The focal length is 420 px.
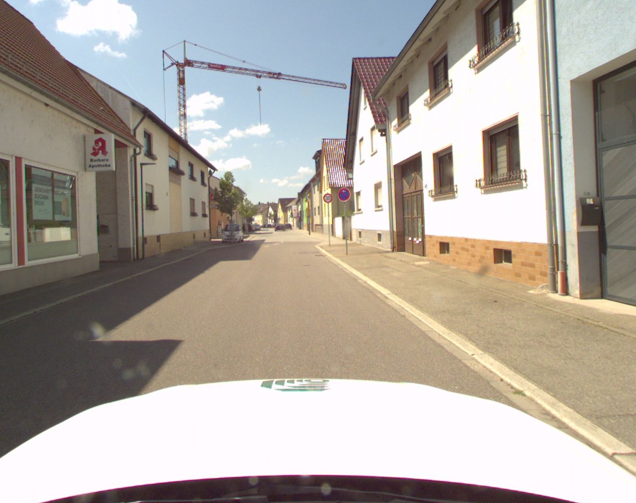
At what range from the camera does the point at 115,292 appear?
32.5 feet

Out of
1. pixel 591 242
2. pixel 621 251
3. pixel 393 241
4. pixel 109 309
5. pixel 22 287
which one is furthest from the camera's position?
pixel 393 241

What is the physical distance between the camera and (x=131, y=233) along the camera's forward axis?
18.1 metres

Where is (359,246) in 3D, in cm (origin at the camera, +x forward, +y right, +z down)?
(2407, 226, -34)

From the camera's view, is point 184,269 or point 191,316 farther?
point 184,269

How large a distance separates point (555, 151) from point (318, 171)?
139 feet

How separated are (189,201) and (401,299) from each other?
2540 cm

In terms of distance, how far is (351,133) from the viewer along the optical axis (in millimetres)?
25435

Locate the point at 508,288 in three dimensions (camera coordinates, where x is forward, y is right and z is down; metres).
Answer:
(8.60, 3.70, 0.69)

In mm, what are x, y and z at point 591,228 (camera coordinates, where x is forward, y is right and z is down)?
(7231, 4456, -393)

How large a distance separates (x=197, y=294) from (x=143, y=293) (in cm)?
155

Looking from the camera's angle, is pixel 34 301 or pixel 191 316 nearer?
pixel 191 316

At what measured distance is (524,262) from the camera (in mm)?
8835

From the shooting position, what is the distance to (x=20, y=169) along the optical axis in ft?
33.2

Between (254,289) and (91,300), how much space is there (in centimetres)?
357

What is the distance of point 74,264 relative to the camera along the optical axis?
12948 millimetres

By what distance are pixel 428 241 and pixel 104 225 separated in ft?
44.9

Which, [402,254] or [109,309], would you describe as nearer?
[109,309]

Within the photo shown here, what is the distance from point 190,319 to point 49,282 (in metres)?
7.16

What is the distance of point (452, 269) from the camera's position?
467 inches

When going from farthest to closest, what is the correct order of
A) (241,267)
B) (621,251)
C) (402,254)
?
(402,254) → (241,267) → (621,251)

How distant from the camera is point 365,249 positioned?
69.2 ft

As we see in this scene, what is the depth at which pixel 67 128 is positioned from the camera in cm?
1244
